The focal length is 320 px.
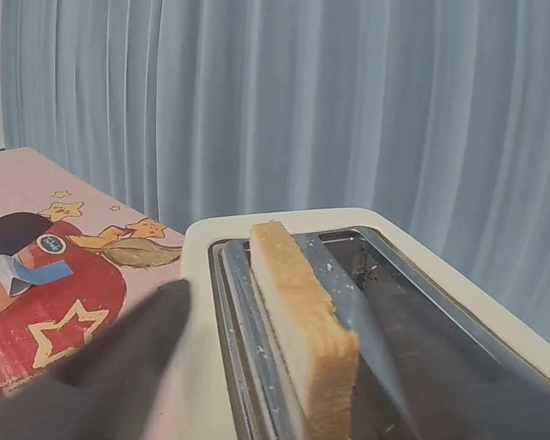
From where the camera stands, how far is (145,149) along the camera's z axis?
121.7 centimetres

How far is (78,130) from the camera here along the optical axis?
5.310 ft

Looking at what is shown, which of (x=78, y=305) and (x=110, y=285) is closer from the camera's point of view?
(x=78, y=305)

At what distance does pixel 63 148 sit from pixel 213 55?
4.905ft

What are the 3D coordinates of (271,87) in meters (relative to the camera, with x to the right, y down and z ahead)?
(-0.012, -0.376, 0.852)

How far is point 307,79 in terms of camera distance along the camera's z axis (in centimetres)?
77.5

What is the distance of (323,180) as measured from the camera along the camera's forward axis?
0.864 m

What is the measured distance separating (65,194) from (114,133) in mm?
976

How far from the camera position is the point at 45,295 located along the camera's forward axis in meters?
0.323

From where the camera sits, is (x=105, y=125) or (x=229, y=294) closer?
(x=229, y=294)

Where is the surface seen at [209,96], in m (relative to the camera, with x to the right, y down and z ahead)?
(-0.222, -0.397, 0.977)

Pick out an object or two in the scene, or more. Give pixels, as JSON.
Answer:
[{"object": "bread", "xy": [315, 365]}]

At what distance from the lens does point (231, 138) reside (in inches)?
41.04

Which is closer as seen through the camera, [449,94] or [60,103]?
[449,94]

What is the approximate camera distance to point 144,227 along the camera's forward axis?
0.491 m

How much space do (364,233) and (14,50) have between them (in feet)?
11.162

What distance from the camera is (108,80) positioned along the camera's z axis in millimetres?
1300

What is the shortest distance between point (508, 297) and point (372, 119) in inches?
23.33
